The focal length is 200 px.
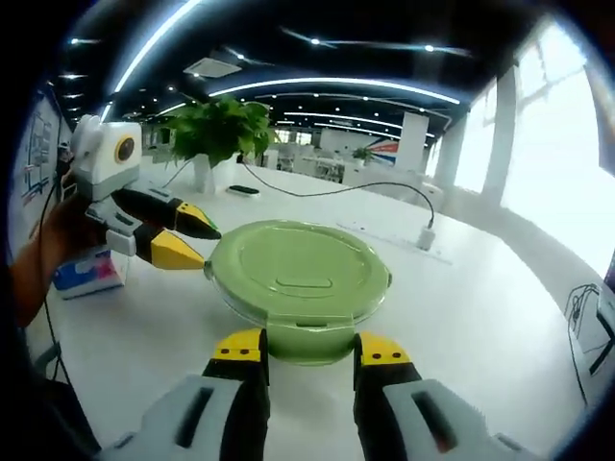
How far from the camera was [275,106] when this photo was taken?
4.784 metres

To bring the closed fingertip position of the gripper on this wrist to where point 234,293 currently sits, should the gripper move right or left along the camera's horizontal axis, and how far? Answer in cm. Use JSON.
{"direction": "left", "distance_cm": 6.7}

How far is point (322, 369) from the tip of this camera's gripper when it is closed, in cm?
6.9

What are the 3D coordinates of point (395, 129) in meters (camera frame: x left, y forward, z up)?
(-2.064, 4.625, 2.860)

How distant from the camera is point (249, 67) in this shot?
2.902 metres

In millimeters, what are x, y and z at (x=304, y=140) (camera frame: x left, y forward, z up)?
(380, 5060, 2574)

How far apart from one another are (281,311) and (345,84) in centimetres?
476.9

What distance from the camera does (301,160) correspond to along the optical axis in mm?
4015

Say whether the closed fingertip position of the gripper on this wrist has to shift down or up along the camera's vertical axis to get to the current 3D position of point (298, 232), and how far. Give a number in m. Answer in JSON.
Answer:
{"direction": "up", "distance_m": 0.059}

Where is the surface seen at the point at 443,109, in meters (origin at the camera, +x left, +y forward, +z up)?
(-2.844, 3.306, 2.866)

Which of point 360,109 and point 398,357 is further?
point 360,109

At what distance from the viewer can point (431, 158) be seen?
15.424 feet

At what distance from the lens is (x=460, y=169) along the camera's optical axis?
2.863 m

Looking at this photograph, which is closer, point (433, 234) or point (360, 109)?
point (433, 234)

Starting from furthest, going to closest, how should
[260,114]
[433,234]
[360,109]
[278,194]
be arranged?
[360,109] > [278,194] > [260,114] > [433,234]

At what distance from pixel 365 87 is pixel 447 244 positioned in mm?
4421

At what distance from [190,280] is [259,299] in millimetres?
162

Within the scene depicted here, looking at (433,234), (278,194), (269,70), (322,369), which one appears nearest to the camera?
(322,369)

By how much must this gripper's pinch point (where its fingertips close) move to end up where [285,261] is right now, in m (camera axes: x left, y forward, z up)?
(0.039, 0.045, 0.033)

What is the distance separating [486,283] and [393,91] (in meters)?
4.542

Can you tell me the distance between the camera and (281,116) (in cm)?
492.6

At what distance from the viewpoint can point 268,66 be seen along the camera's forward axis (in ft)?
9.558

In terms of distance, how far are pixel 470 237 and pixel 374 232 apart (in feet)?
1.599

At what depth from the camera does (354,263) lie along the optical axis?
0.178 m

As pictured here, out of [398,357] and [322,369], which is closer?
[398,357]

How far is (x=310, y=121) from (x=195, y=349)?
5842mm

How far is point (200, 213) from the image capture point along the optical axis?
0.644 ft
